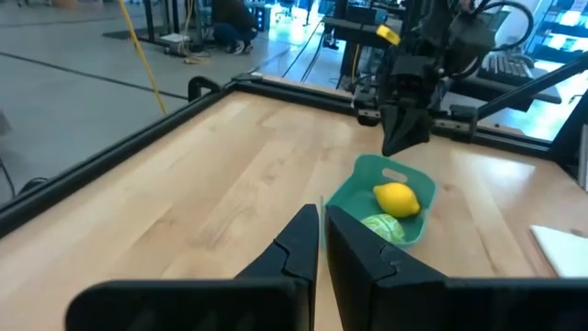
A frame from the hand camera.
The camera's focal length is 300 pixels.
Would a ruler show the yellow lemon seen at [395, 194] as wider than 3 in? Answer: No
Next: the light green round fruit seen at [380, 223] or the yellow lemon seen at [395, 194], which is closer to the camera? Answer: The light green round fruit
